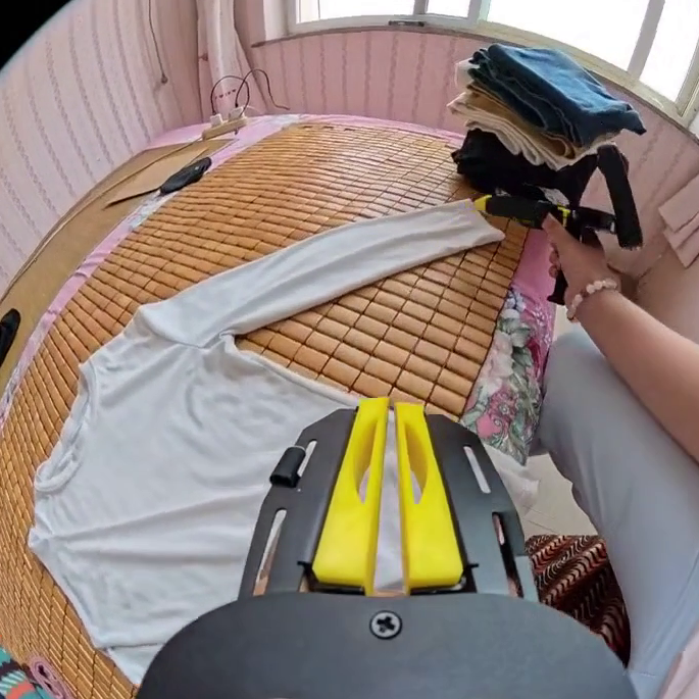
estimated depth of the point at (530, 339) ... 31.0 cm
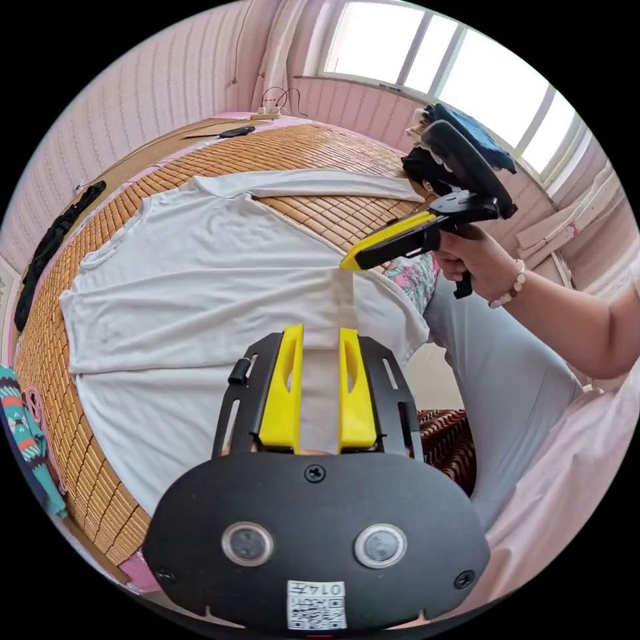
estimated depth of the point at (275, 169) ... 35.1 cm
